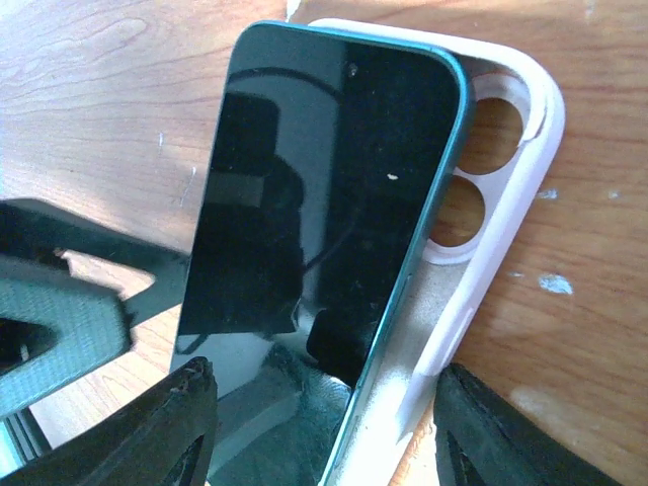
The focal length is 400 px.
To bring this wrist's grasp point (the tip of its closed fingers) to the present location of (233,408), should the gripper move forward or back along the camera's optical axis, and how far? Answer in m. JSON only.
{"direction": "forward", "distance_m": 0.024}

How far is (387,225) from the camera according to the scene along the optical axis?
0.087 meters

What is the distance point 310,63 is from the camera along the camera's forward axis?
0.096 meters

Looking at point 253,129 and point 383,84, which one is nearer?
point 383,84

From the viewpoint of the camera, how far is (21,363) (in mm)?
93

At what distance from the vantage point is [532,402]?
8.5 cm

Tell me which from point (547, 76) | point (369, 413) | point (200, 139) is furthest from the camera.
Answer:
point (200, 139)

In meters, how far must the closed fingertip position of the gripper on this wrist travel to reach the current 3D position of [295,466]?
0.032

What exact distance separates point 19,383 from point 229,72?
9.5cm

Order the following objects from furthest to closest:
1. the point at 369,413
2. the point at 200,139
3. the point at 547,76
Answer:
the point at 200,139
the point at 369,413
the point at 547,76

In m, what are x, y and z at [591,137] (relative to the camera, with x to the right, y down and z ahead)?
(0.051, -0.020, 0.074)

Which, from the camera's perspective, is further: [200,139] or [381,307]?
[200,139]

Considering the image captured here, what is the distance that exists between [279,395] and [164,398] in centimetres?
4.4

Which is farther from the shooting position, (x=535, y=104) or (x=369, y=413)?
(x=369, y=413)

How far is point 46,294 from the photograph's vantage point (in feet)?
0.297

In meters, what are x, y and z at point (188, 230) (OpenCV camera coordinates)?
(-0.058, -0.005, 0.171)

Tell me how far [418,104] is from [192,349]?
0.327 feet

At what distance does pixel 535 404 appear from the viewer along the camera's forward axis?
8.4 cm

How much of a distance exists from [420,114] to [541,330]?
0.169ft

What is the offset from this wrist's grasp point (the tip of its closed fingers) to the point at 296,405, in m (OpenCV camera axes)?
(-0.009, 0.011, 0.009)

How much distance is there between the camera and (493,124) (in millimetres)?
86

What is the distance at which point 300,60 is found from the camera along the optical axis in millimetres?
98

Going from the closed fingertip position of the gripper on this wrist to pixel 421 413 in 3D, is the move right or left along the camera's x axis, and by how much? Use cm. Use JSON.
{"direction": "right", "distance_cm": 2.3}

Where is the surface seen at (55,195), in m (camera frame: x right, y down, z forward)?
(-0.200, -0.034, 0.291)

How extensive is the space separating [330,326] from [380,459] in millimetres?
41

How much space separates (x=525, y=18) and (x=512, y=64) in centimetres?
1.2

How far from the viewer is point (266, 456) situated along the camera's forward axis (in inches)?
4.43
